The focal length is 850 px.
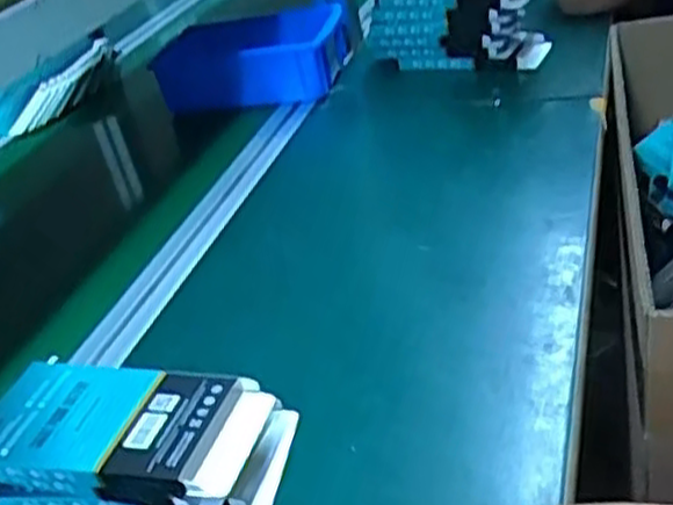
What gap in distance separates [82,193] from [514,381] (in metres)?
0.903

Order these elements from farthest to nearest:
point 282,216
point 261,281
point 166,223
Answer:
point 166,223 → point 282,216 → point 261,281

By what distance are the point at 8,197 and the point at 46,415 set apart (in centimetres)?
83.9

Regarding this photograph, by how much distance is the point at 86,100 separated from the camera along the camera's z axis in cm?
112.7

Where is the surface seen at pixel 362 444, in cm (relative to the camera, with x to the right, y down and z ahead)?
(1.4, 10.5, 46.7)

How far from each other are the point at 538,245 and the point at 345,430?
20.8 cm

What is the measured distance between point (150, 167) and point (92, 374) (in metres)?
0.761

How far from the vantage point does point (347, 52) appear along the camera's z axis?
1007mm

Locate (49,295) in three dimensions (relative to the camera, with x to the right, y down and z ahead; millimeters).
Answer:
(-438, 66, 1330)

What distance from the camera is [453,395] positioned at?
1.598ft

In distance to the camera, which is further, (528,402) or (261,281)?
(261,281)

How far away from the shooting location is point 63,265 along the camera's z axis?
131.0 cm

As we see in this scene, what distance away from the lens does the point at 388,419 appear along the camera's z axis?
0.474 meters

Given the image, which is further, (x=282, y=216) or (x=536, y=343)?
(x=282, y=216)

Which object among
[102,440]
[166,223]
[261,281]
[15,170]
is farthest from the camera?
[15,170]

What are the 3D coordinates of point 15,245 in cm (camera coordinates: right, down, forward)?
(-47.1, -1.0, 128.5)

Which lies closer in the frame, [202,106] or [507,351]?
[507,351]

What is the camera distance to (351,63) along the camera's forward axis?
0.987m

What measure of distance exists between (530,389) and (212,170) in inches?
24.93

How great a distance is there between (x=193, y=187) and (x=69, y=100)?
17.6 centimetres

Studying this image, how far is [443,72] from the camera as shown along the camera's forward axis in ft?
3.041

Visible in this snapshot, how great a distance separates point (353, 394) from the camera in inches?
20.12

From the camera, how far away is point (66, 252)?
1302 millimetres
